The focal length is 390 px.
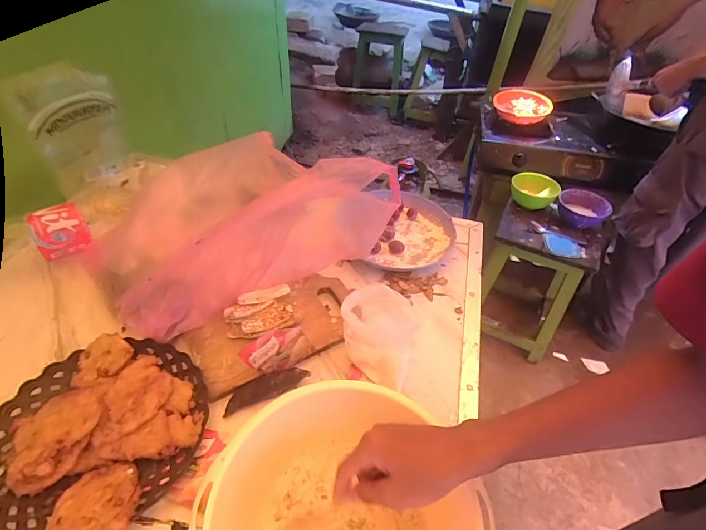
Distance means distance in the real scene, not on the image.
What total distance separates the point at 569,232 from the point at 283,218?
1.06m

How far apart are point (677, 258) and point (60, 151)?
5.616ft

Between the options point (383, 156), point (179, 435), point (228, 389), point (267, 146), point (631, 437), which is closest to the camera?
point (631, 437)

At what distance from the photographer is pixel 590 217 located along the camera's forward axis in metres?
1.24

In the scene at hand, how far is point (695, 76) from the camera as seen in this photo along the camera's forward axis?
1064mm

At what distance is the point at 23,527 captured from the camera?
0.38m

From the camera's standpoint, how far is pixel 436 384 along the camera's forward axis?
0.55 meters

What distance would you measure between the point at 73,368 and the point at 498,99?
5.138 ft

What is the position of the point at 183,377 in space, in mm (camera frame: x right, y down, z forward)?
(-224, 148, 518)

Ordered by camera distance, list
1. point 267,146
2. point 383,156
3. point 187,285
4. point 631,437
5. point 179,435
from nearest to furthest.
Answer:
point 631,437 < point 179,435 < point 187,285 < point 267,146 < point 383,156

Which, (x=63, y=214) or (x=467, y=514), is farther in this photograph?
(x=63, y=214)

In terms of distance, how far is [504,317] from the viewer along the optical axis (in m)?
1.66

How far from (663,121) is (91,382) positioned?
1.90 m

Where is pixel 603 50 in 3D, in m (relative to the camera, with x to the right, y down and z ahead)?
(1.218, -1.045, 1.908)

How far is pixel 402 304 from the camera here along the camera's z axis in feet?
1.74

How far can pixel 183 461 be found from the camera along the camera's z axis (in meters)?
0.45

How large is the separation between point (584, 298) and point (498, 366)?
0.43m

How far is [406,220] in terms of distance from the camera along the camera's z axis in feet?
2.62

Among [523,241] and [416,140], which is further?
[416,140]

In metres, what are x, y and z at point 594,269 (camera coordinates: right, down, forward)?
(0.739, 0.014, 1.197)

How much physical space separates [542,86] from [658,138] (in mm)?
736

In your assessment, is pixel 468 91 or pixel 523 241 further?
pixel 468 91

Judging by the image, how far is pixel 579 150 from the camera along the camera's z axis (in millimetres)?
1417
